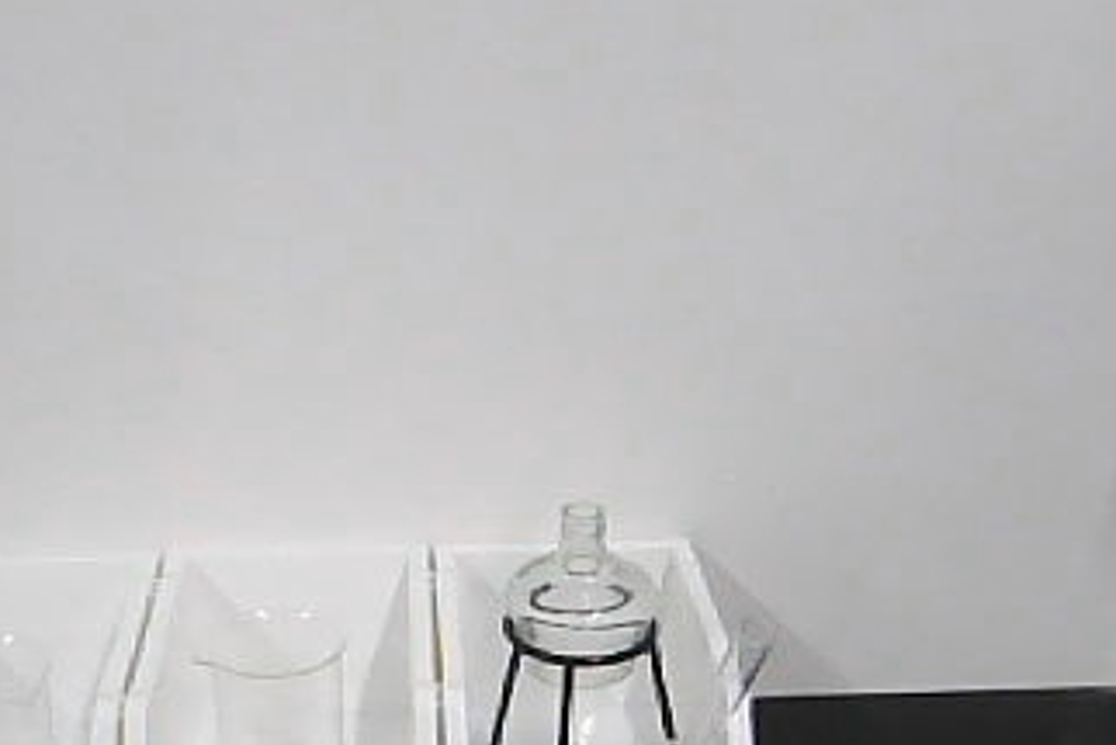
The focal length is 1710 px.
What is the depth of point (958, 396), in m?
1.001
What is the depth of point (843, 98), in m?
0.930
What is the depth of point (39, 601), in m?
0.994
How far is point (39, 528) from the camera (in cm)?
99.3
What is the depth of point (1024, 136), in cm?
95.0
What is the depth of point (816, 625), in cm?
105.6
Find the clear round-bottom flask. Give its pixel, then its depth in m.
(577, 618), 0.902 m
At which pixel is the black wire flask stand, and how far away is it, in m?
(563, 708), 1.037 m
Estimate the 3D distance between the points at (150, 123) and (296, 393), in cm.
16.6
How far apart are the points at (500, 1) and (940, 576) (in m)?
0.431
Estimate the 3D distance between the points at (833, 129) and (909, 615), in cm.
30.1
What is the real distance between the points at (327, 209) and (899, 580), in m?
0.409
